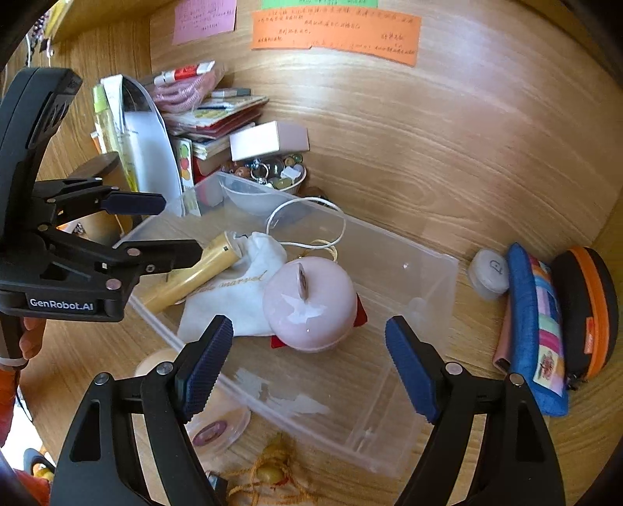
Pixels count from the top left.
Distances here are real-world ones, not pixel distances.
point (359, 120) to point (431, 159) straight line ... 3.8 in
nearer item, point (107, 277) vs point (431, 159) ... point (107, 277)
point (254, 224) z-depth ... 11.3 in
